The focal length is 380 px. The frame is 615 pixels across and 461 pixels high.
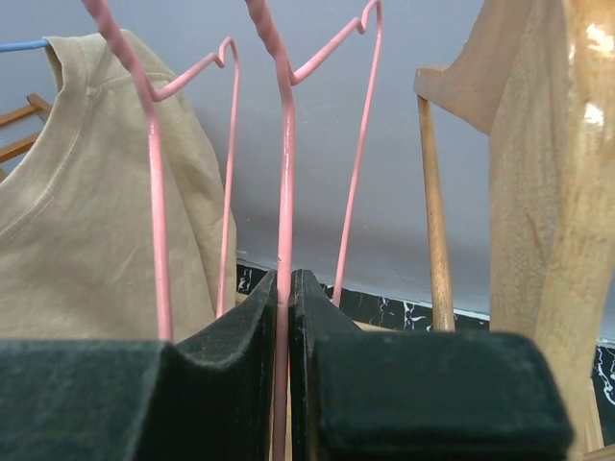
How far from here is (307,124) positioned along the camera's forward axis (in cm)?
46.0

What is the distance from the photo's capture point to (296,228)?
1.947 feet

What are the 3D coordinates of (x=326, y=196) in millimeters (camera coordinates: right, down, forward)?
(25, -53, 531)

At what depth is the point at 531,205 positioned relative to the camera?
73mm

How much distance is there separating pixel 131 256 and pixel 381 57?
0.31 metres

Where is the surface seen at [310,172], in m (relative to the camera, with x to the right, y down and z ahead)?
(0.004, -0.083, 0.510)

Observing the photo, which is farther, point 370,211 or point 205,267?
point 370,211

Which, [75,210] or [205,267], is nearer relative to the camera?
[75,210]

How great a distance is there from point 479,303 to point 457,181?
22.7cm

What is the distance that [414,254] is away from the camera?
21.79 inches

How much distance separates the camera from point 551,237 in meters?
0.07

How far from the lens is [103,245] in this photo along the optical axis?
1.036ft

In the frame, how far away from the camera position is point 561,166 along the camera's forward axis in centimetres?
6.3

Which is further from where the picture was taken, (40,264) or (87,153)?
(87,153)

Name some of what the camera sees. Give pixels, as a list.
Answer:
- hanger (285, 192)

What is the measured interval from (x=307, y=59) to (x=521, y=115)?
36.7 centimetres

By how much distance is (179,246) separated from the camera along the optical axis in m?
0.40

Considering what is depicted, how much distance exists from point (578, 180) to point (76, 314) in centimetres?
33.6
